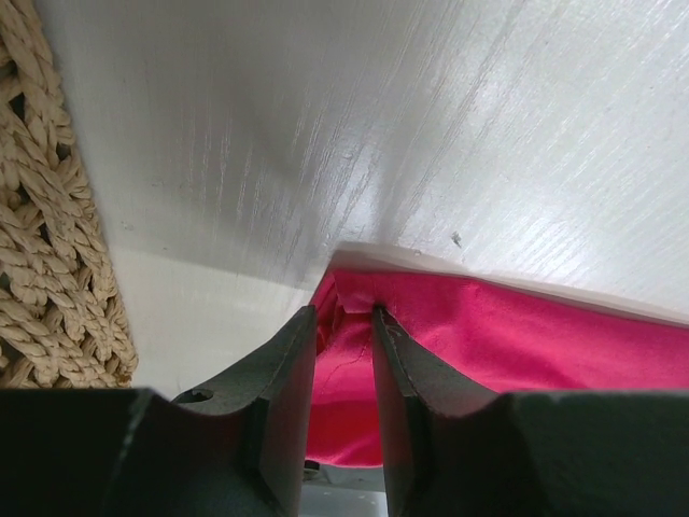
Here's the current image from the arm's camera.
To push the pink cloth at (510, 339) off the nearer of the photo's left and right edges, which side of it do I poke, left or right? Left
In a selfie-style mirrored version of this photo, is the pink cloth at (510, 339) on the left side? Yes
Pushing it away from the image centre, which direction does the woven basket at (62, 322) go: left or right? Left
